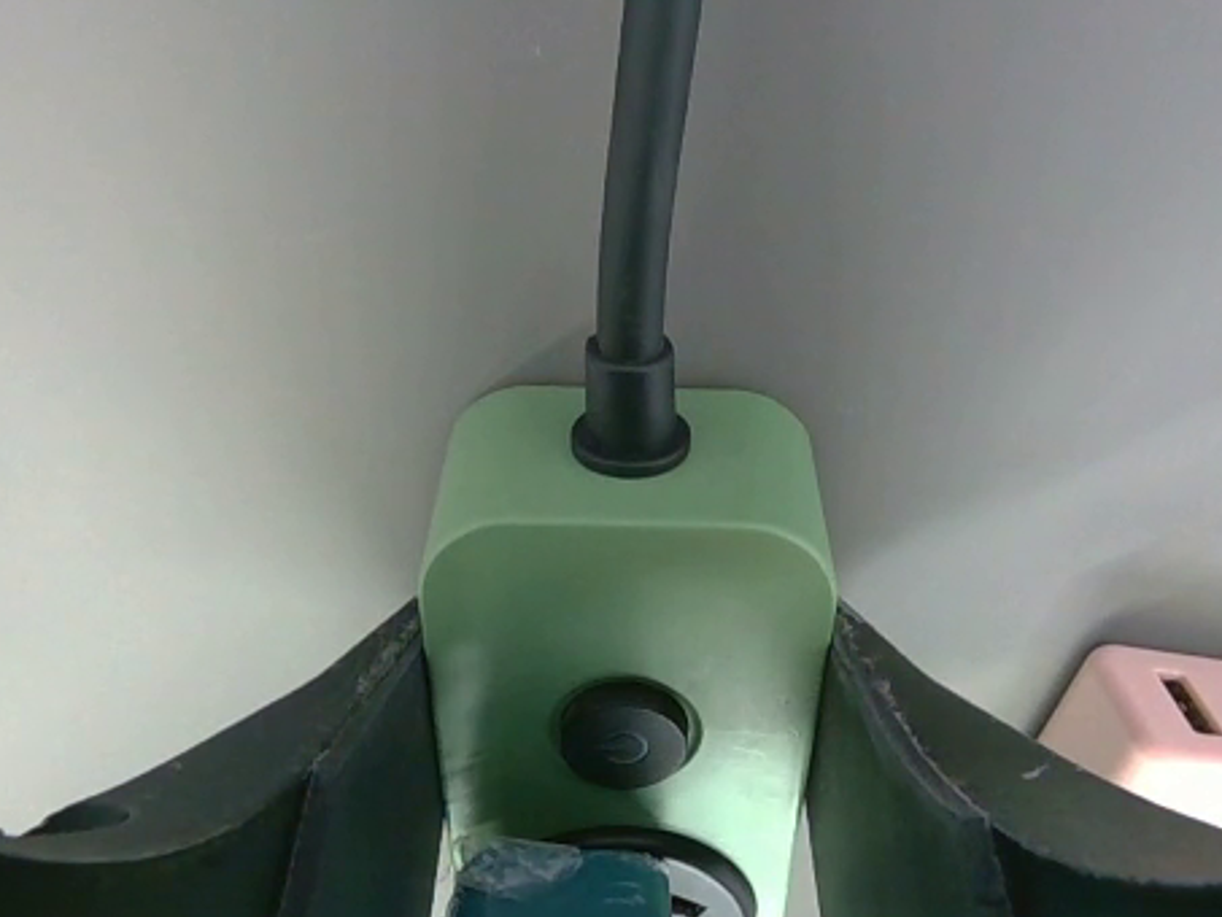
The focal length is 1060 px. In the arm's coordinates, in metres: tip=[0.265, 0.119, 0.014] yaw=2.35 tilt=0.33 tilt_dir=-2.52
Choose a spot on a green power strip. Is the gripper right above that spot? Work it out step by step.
Green power strip: pixel (686, 578)
Spot straight below the gripper: (624, 620)
Offset right in the image ≈ 0.005 m
Offset up in the image ≈ 0.027 m
Image right, in the arm's axes = (cos(yaw), sin(yaw)) = (cos(2.35), sin(2.35)) = (-0.703, 0.711)
Image up, in the arm's axes = (-sin(yaw), cos(yaw)) = (-0.711, -0.703)
Move = offset right × image right + offset up × image up = 0.005 × (-0.703, 0.711) + 0.027 × (-0.711, -0.703) = (-0.023, -0.015) m
Target = tip + move = (0.265, 0.119) + (-0.023, -0.015) = (0.242, 0.104) m
Length of the move = √((-0.023)² + (-0.015)²) = 0.027 m
Lined up (within 0.02 m)? 0.027 ≥ 0.02, so no
